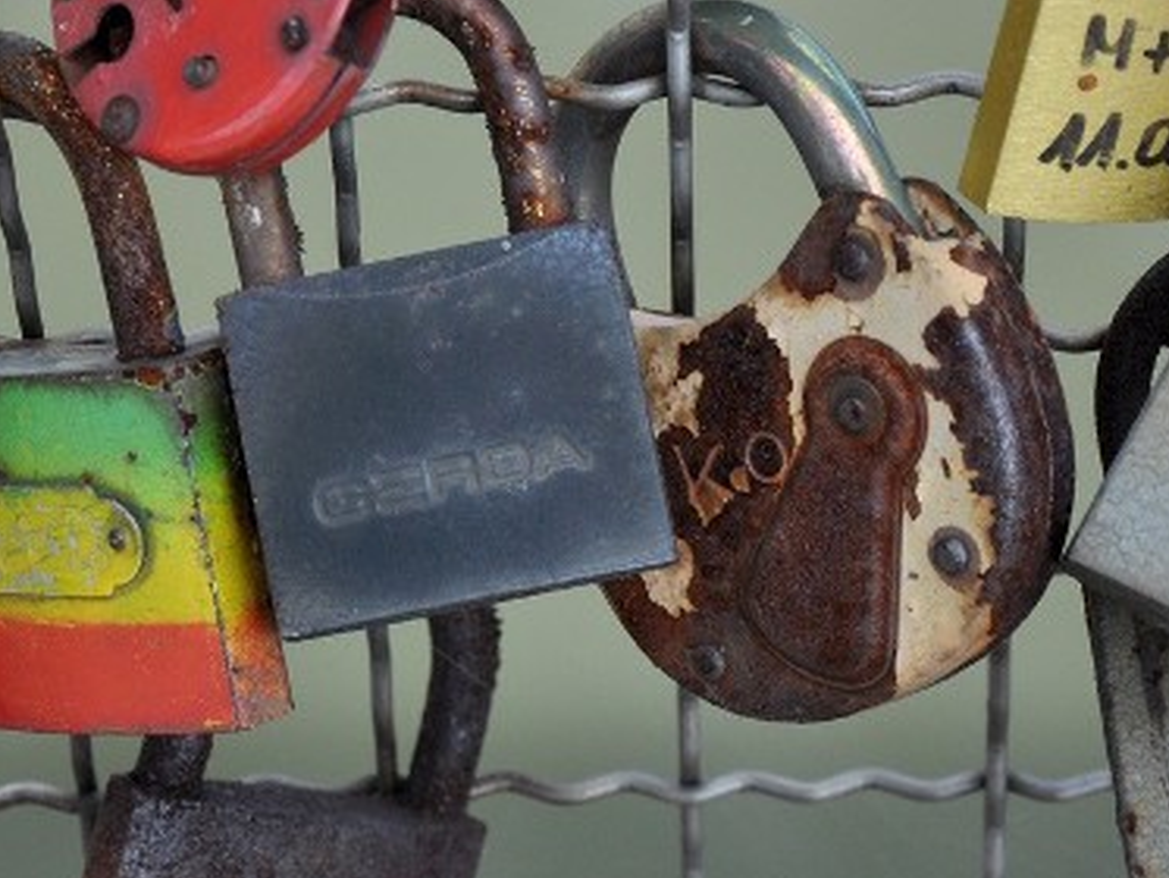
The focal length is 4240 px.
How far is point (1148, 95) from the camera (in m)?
0.56
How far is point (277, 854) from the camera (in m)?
0.63
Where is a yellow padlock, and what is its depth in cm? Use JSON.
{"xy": [1136, 32], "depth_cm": 56.1}
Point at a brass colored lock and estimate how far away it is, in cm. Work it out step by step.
Location: (832, 415)
Opposite edges: (756, 7), (888, 697)
Size in pixels = √((888 − 756)² + (697 − 7)²) = 703 px
Real size ≈ 9.6 cm
Depth = focal length × real size ÷ size in pixels = 4240 × 9.6 ÷ 703 = 57.9 cm
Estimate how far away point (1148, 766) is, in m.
0.60
